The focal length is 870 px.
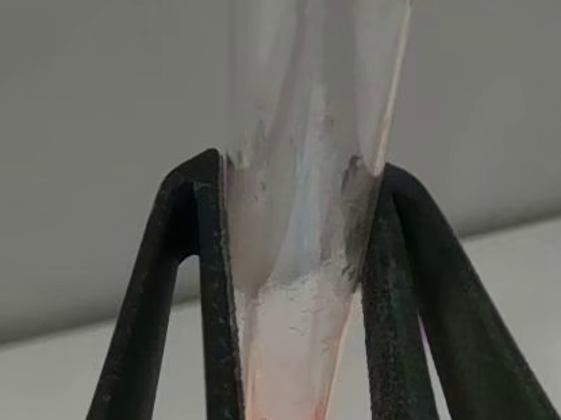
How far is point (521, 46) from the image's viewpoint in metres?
0.389

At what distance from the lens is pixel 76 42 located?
318mm

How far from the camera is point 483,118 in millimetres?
413

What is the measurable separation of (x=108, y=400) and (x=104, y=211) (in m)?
0.298

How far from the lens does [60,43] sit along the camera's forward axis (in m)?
0.316

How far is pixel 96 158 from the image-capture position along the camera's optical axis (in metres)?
0.357

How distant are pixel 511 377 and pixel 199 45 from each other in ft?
0.868

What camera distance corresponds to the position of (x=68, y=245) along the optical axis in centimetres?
38.4

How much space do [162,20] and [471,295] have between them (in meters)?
0.244

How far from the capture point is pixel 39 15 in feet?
1.002

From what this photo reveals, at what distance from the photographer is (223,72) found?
1.140ft

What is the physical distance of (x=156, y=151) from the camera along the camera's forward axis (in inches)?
14.35

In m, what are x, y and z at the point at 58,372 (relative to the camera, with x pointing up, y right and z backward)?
(-0.075, -0.103, -0.397)

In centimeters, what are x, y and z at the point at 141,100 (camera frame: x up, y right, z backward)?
(4.3, -5.6, -34.4)

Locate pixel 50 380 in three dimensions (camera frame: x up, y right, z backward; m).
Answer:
(-0.078, -0.106, -0.394)
